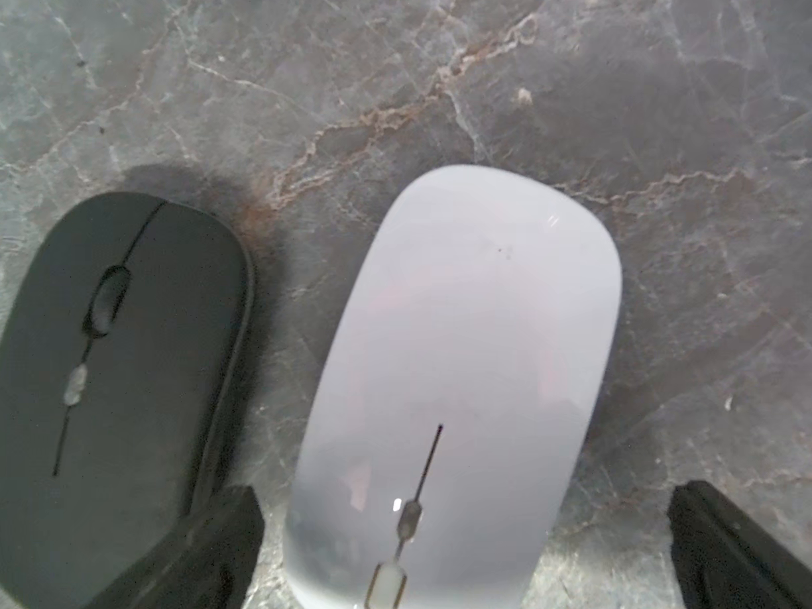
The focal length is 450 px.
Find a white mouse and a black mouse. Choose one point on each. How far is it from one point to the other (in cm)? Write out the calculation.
White mouse: at (471, 345), depth ≈ 9.3 cm
Black mouse: at (118, 354), depth ≈ 10.2 cm
Gap across the image ≈ 8.1 cm
Depth gap = 10.2 − 9.3 = 0.9 cm
Total distance = √(gap across the image² + depth gap²) = √(8.1² + 0.9²) = 8.1 cm
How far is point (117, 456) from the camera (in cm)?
10.3
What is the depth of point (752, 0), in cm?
10.6
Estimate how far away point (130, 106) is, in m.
0.125
